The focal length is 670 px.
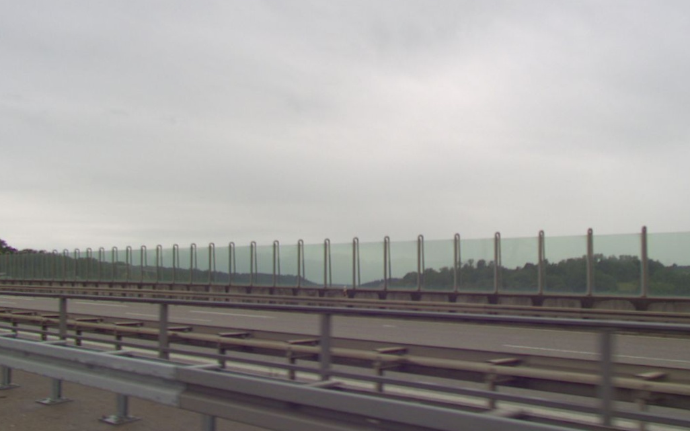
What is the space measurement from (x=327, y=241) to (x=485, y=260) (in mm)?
9555

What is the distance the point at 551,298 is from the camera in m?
25.8

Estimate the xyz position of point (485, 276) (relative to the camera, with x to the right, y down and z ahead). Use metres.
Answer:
(5.95, 2.53, 28.08)

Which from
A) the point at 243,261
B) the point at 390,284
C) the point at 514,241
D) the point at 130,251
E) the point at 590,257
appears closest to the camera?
the point at 590,257

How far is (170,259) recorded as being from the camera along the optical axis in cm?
4401

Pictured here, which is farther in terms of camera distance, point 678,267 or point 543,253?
point 543,253

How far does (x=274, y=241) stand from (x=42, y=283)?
96.3 feet

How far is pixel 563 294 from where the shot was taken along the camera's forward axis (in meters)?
25.5

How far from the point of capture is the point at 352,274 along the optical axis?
33.1 metres

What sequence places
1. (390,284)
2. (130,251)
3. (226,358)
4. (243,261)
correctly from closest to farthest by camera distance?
(226,358), (390,284), (243,261), (130,251)

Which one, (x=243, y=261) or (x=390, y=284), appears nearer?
(x=390, y=284)

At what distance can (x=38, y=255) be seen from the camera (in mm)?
58695

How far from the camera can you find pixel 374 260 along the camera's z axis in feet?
106

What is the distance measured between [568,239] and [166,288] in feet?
90.9

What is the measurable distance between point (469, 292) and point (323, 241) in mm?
9149

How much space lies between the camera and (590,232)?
25195 mm

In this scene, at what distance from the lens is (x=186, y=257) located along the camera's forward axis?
142 feet

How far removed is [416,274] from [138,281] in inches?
959

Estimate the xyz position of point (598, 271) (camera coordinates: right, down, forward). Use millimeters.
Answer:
(9437, 2018, 24687)

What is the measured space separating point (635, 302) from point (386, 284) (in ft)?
38.4

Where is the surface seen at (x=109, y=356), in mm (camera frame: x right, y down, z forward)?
(-4001, 2339, 11373)

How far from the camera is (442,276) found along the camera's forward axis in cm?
2954

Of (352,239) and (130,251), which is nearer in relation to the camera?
(352,239)
